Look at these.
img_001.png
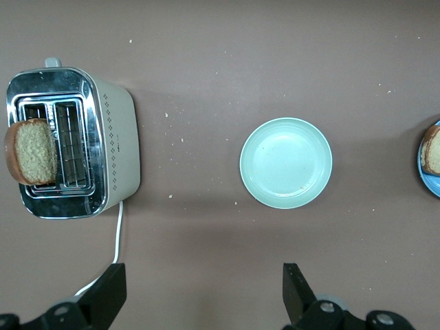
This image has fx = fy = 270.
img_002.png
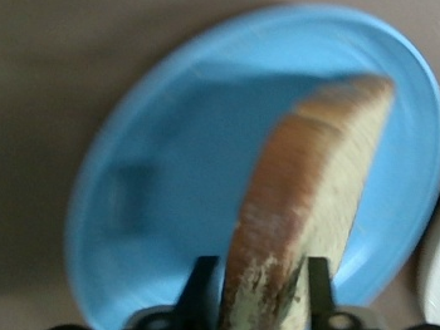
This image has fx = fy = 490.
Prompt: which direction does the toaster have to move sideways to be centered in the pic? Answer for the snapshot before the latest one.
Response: Right.

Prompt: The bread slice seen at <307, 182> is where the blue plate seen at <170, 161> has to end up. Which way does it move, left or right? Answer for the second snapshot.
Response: Right.

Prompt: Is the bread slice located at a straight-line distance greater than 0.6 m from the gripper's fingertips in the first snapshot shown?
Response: No.

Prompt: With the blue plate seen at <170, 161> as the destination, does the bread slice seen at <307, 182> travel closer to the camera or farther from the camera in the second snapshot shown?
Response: Farther.

